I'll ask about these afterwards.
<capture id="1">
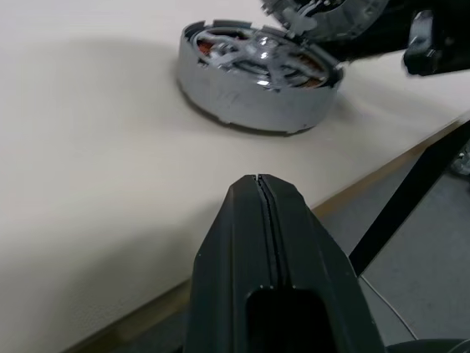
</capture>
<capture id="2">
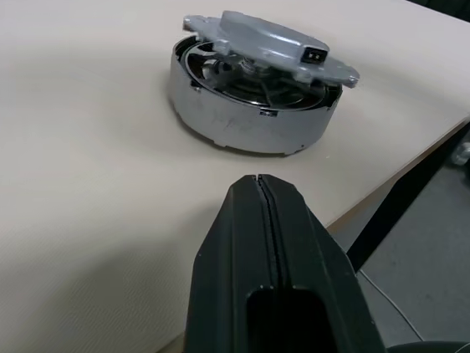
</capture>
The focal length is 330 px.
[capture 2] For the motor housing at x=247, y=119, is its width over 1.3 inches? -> yes
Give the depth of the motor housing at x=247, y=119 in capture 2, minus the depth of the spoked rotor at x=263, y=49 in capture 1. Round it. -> -1 inch
